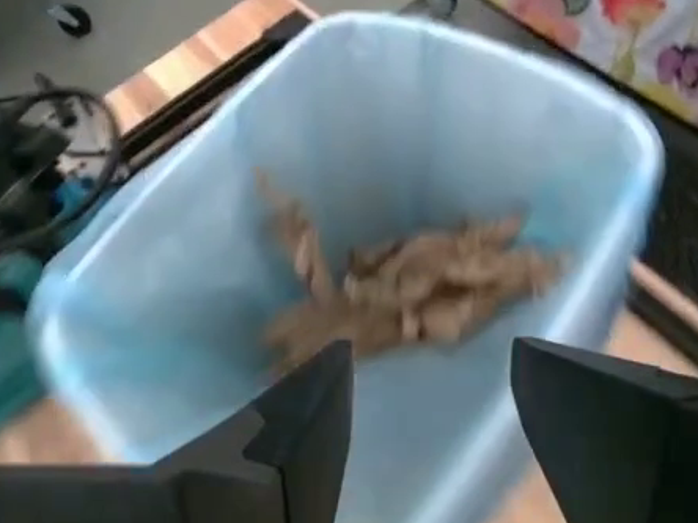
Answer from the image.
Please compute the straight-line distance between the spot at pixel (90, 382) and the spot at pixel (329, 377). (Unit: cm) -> around 15.6 centimetres
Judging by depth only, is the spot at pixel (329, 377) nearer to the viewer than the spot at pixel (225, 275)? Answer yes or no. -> yes
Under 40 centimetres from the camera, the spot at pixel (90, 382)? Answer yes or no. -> yes
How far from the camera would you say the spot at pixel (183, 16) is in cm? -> around 211.8 centimetres
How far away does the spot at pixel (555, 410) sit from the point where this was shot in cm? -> around 7.9 centimetres
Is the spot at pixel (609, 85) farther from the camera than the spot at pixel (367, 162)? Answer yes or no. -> yes
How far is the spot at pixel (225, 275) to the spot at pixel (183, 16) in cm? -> around 218.5 centimetres
